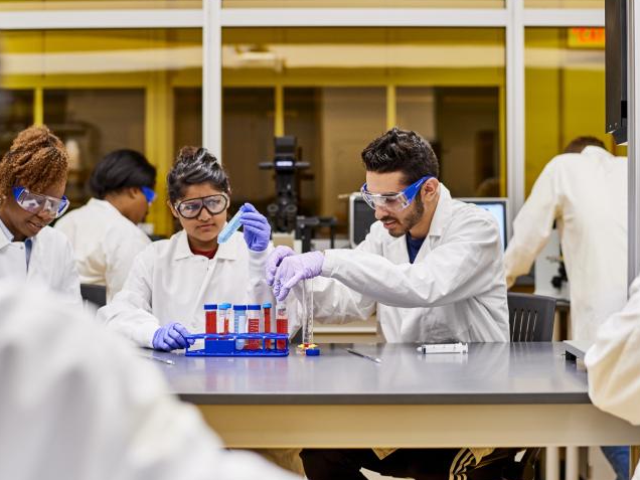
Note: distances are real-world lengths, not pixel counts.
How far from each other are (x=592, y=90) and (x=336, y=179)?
2.52 metres

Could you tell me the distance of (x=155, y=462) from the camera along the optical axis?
477 mm

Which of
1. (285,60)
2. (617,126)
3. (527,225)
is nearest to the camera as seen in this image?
(617,126)

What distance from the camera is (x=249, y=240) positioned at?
2689mm

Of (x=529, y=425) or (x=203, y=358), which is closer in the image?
(x=529, y=425)

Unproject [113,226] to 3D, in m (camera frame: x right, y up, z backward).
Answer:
(-0.90, 0.06, -3.82)

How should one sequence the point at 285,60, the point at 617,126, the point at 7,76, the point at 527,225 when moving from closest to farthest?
the point at 7,76 < the point at 617,126 < the point at 527,225 < the point at 285,60

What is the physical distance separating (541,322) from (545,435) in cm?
98

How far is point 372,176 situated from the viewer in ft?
8.97

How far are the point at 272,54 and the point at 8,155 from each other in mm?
5753

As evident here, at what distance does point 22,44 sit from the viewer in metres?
8.11

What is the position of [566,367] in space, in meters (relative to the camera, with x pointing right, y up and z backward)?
(0.61, -0.32, -2.17)

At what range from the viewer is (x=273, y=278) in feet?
8.27

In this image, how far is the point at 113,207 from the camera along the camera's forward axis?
3.95 m

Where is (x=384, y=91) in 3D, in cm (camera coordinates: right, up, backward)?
(66, 151, -885)

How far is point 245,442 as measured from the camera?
185 cm

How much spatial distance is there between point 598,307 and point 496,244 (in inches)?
60.4

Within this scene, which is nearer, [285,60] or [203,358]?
[203,358]

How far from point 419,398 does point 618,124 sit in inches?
37.5

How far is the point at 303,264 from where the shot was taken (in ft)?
8.12

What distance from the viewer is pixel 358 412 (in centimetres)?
184

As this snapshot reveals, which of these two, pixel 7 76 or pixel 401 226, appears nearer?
pixel 7 76

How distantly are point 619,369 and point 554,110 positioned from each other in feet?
21.6
